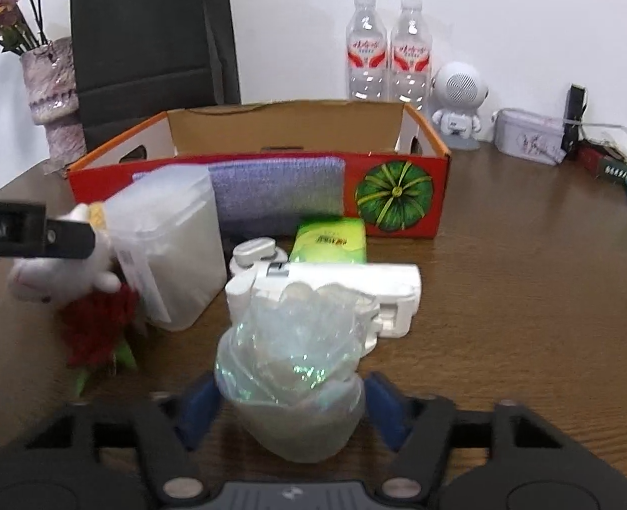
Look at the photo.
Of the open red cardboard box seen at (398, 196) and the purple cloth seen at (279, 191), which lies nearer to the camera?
The purple cloth, I think.
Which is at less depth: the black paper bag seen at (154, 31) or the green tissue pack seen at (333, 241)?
The nearer one is the green tissue pack.
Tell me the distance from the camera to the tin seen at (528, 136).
Close to 47.4 cm.
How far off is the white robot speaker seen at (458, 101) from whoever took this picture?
47.6 cm.
